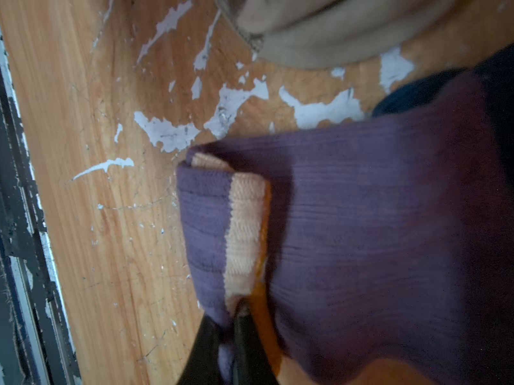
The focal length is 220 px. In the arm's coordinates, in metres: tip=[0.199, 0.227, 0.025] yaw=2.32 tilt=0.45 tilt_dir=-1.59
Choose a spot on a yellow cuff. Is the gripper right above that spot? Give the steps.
Yellow cuff: at (245, 233)
Spot straight below the gripper: (234, 289)
Error right in the picture ≈ 0.013 m
Error up in the picture ≈ 0.039 m
Picture right, in the arm's axes = (cos(yaw), sin(yaw)) = (cos(2.32), sin(2.32)) = (-0.681, 0.732)
Picture up, in the arm's axes = (-sin(yaw), cos(yaw)) = (-0.732, -0.681)
Move = error right × picture right + error up × picture up = 0.013 × (-0.681, 0.732) + 0.039 × (-0.732, -0.681) = (-0.037, -0.017) m
Target = tip + move = (0.199, 0.227) + (-0.037, -0.017) = (0.162, 0.210) m
Distance to move = √((-0.037)² + (-0.017)²) = 0.041 m
Lined up (within 0.02 m)? 0.041 ≥ 0.02, so no
